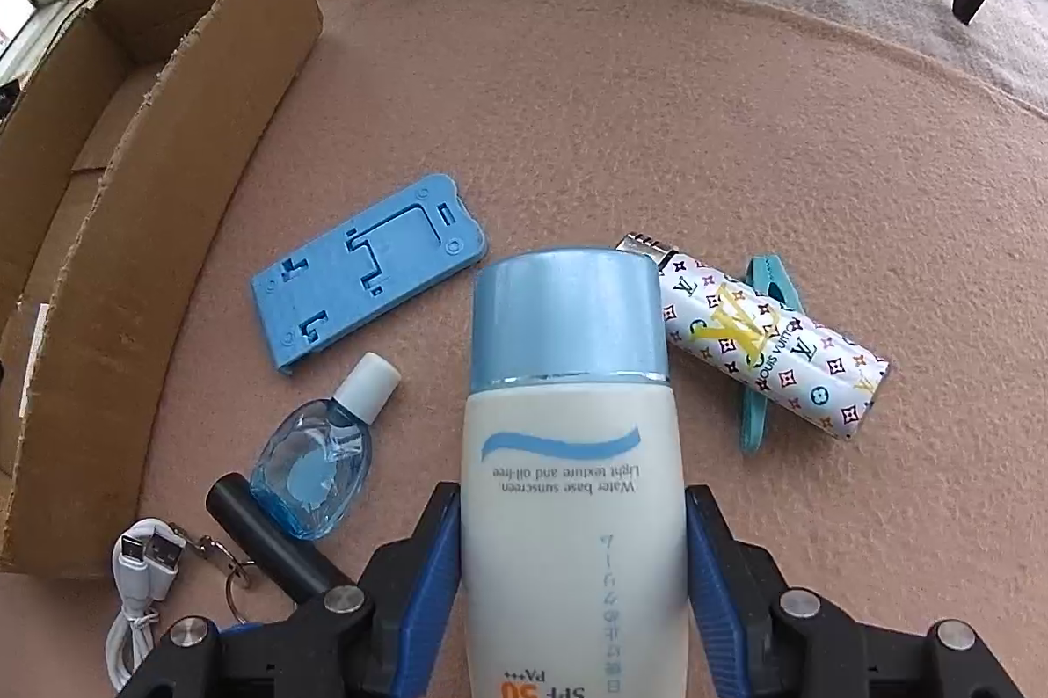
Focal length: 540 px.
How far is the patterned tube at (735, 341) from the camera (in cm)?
14.0
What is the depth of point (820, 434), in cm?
14.4
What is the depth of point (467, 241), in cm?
16.2
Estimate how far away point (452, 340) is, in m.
0.158
